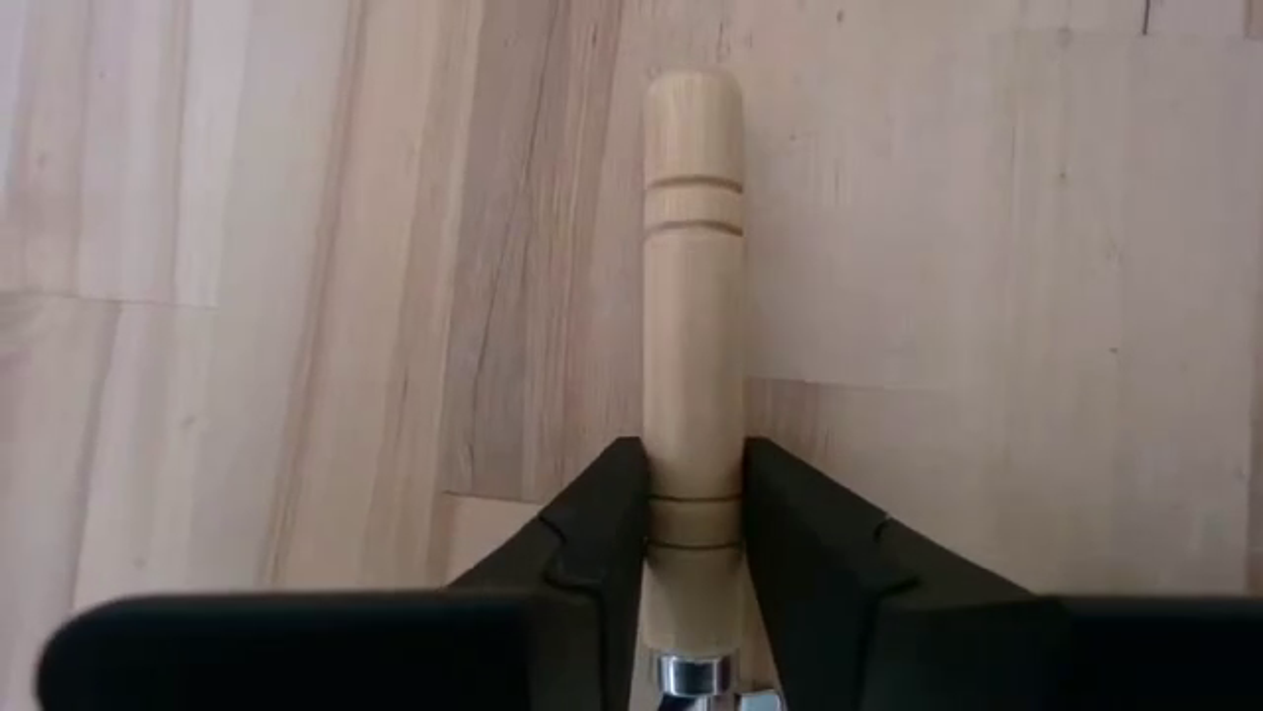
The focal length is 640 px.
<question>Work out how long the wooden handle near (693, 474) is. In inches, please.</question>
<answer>about 3.6 inches</answer>
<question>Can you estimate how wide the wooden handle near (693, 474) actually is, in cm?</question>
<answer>about 1.5 centimetres</answer>
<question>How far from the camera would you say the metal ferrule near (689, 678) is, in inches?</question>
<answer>about 3.8 inches</answer>
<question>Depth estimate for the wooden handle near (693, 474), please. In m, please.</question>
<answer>about 0.098 metres</answer>
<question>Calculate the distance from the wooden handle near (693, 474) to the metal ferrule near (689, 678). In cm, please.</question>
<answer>about 3.1 centimetres</answer>
